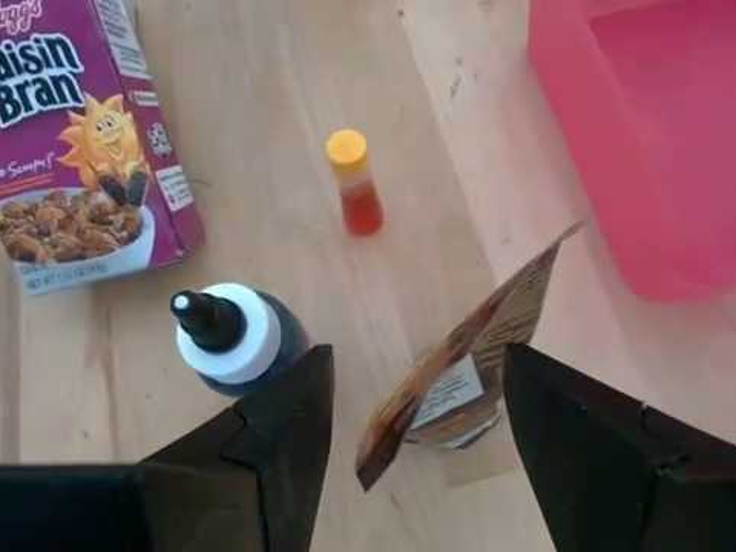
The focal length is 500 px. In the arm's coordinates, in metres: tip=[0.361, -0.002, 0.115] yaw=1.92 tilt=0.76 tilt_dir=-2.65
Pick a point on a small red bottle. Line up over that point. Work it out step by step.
Small red bottle: pixel (347, 152)
Spot straight below the gripper: (418, 372)
Error right in the image ≈ -0.025 m
Error up in the image ≈ 0.093 m
Image right, in the arm's axes = (cos(yaw), sin(yaw)) = (cos(1.92), sin(1.92)) = (-0.342, 0.940)
Image up, in the arm's axes = (-sin(yaw), cos(yaw)) = (-0.940, -0.342)
Move = error right × image right + error up × image up = -0.025 × (-0.342, 0.940) + 0.093 × (-0.940, -0.342) = (-0.079, -0.055) m
New position = tip + move = (0.361, -0.002) + (-0.079, -0.055) = (0.282, -0.057) m
Length of the move = √((-0.079)² + (-0.055)²) = 0.096 m
Lined up already (within 0.02 m)? 0.096 ≥ 0.02, so no
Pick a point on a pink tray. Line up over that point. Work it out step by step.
Pink tray: pixel (701, 86)
Spot straight below the gripper: (418, 372)
Error right in the image ≈ 0.150 m
Error up in the image ≈ 0.167 m
Image right, in the arm's axes = (cos(yaw), sin(yaw)) = (cos(1.92), sin(1.92)) = (-0.342, 0.940)
Image up, in the arm's axes = (-sin(yaw), cos(yaw)) = (-0.940, -0.342)
Move = error right × image right + error up × image up = 0.150 × (-0.342, 0.940) + 0.167 × (-0.940, -0.342) = (-0.208, 0.084) m
New position = tip + move = (0.361, -0.002) + (-0.208, 0.084) = (0.153, 0.082) m
Length of the move = √((-0.208)² + 0.084²) = 0.224 m
Lined up already (within 0.02 m)? 0.224 ≥ 0.02, so no
